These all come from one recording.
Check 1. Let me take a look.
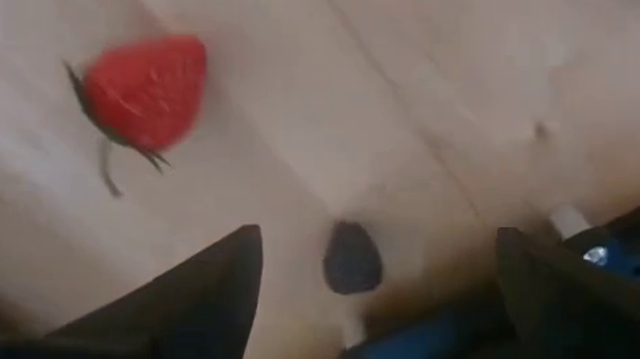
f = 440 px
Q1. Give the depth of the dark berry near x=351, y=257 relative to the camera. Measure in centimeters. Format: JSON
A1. {"estimate_cm": 18.3}

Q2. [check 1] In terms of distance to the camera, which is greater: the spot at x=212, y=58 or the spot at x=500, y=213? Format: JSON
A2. {"estimate": "spot at x=500, y=213"}

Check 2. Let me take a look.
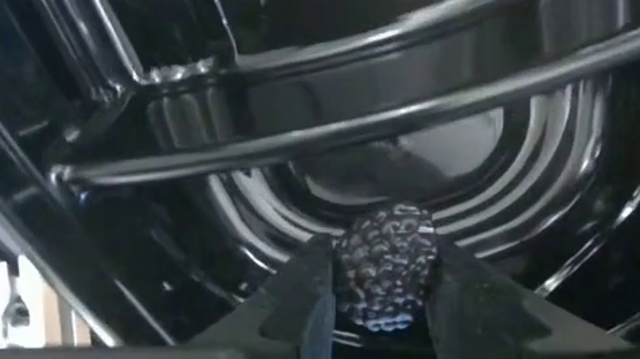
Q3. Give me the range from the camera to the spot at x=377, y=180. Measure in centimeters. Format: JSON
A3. {"estimate_cm": 14.2}

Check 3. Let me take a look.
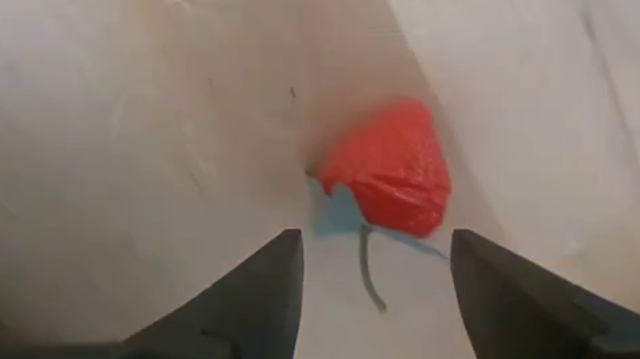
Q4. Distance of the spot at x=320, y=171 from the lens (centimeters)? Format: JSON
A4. {"estimate_cm": 13.0}

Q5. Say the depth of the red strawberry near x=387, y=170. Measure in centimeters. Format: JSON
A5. {"estimate_cm": 10.9}

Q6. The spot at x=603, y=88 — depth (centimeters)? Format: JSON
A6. {"estimate_cm": 12.8}

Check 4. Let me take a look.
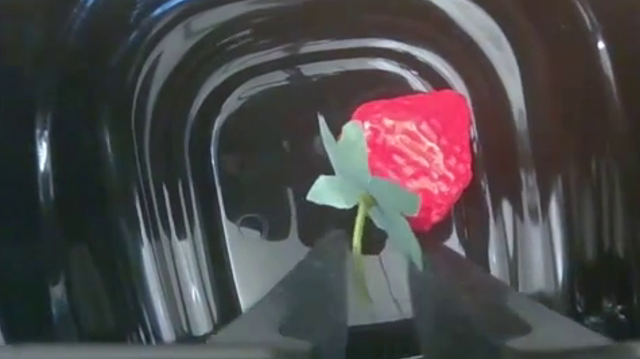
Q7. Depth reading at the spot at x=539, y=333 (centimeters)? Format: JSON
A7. {"estimate_cm": 5.4}

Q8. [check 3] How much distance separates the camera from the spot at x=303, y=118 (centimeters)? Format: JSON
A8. {"estimate_cm": 12.4}

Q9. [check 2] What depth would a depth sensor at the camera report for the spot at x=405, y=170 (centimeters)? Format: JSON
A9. {"estimate_cm": 14.0}

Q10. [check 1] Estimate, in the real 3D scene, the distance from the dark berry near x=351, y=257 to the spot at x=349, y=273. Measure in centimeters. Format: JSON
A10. {"estimate_cm": 0.8}

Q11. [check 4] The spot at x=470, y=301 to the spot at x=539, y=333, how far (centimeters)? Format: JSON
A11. {"estimate_cm": 1.5}

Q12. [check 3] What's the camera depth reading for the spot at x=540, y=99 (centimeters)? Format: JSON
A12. {"estimate_cm": 12.8}

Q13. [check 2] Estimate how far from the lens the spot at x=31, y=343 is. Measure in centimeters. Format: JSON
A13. {"estimate_cm": 14.3}

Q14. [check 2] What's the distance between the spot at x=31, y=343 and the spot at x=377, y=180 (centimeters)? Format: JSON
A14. {"estimate_cm": 12.2}

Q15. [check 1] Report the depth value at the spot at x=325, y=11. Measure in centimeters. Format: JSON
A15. {"estimate_cm": 13.9}

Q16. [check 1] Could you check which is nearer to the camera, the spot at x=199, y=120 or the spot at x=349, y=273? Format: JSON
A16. {"estimate": "spot at x=199, y=120"}

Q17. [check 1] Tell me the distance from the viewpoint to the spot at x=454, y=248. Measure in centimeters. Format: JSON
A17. {"estimate_cm": 19.4}

